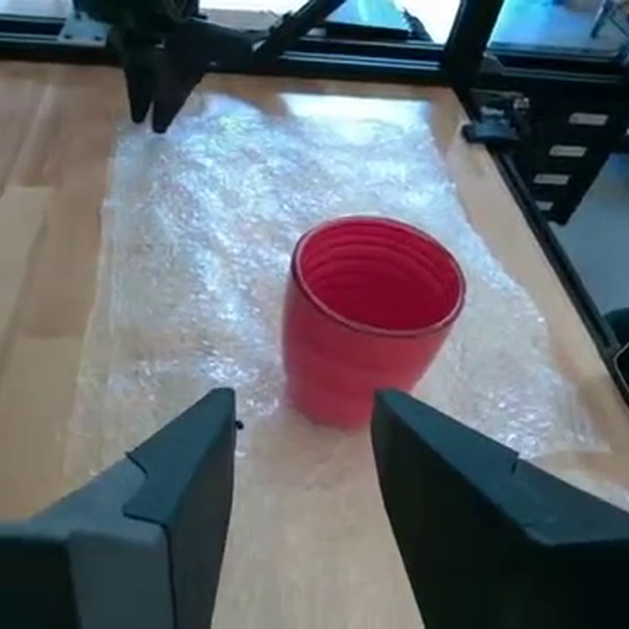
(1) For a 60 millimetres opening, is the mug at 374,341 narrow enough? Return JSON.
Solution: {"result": false}
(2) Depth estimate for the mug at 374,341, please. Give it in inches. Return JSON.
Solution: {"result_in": 10.5}
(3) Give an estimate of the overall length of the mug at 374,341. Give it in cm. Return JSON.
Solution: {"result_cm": 11.9}
